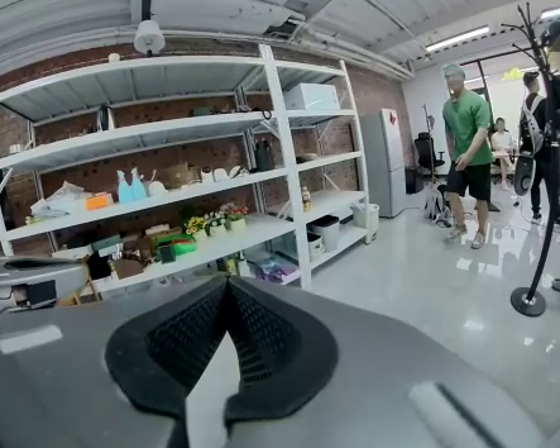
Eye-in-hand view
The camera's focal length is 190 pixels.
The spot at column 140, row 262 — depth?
Around 0.91 m.
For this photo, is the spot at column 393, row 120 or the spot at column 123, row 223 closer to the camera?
The spot at column 123, row 223.
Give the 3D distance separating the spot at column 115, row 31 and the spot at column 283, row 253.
Around 2.63 m.
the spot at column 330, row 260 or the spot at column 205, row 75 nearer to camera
The spot at column 205, row 75.
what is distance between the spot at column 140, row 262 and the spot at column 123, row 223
Around 0.65 m.
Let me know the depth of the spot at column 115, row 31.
Around 0.71 m.
